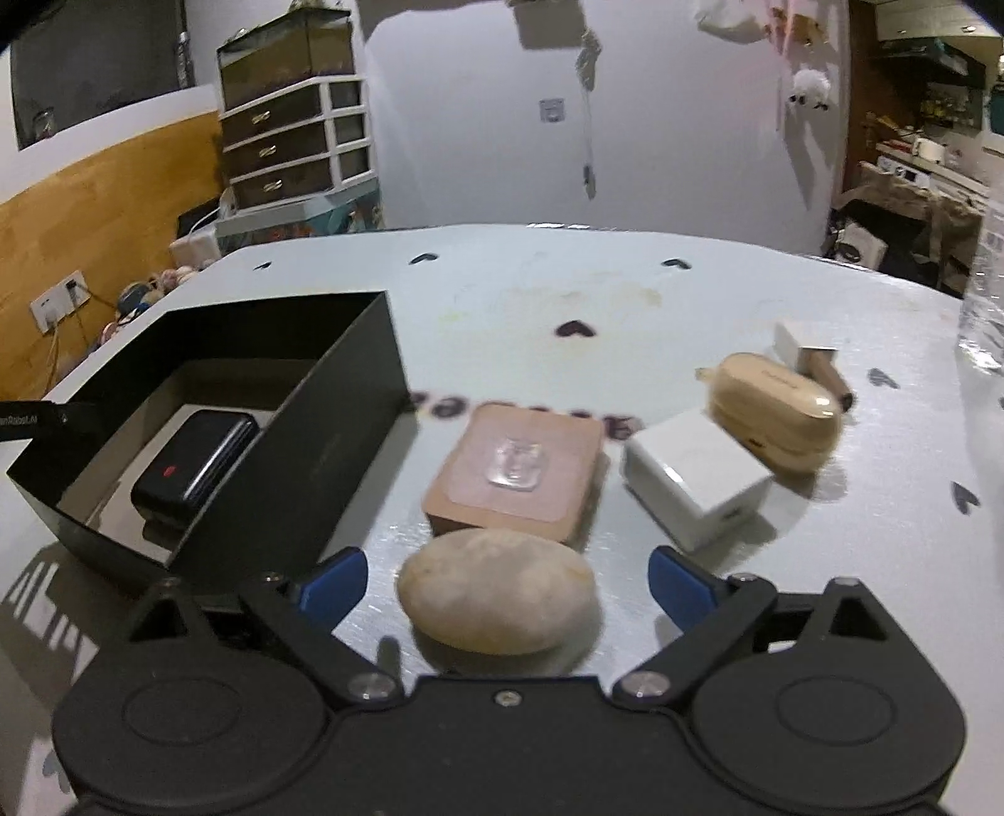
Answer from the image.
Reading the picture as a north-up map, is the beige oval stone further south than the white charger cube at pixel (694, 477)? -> yes
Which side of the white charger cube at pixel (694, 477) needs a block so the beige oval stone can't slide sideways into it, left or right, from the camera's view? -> left
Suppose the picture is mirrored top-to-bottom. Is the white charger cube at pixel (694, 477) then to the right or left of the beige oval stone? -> right
